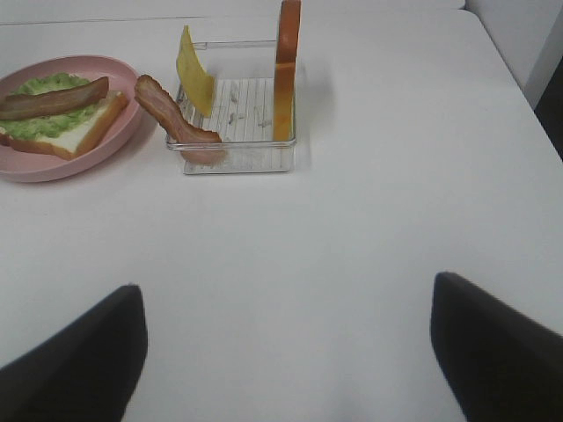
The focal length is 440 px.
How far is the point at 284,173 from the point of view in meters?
0.47

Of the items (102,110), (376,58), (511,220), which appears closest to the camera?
(511,220)

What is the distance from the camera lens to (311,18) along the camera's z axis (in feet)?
2.23

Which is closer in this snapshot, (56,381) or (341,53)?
(56,381)

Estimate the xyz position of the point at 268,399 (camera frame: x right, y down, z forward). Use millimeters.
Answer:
(-9, 151, 326)

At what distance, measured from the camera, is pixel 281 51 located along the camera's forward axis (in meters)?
0.42

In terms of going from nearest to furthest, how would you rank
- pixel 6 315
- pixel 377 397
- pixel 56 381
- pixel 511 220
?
pixel 56 381
pixel 377 397
pixel 6 315
pixel 511 220

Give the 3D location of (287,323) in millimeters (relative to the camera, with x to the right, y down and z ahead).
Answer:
(5, 106, 363)

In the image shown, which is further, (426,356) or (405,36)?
(405,36)

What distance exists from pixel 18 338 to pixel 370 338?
0.29 meters

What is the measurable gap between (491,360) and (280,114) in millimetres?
383

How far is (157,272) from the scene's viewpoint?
40.2 cm

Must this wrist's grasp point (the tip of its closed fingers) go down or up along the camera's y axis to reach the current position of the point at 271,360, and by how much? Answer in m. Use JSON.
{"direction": "down", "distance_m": 0.098}

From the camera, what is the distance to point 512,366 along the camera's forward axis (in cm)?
8.4

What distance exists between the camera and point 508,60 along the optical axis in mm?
582

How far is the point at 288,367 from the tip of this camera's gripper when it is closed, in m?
0.24

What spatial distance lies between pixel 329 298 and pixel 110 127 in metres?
0.33

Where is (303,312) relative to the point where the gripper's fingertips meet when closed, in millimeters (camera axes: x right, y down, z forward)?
(18, 68, 249)

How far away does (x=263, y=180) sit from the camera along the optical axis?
0.47 meters

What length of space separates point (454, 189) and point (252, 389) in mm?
276

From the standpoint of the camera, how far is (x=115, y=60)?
22.28 inches

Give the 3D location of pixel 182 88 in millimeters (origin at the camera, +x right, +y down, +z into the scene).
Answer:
(-112, -121, 502)

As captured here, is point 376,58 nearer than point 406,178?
No

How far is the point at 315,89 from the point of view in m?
0.57

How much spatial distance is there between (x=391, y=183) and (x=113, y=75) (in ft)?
1.25

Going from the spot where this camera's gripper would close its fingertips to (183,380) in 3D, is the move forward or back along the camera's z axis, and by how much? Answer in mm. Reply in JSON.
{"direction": "forward", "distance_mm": 218}

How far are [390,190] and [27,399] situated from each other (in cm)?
41.3
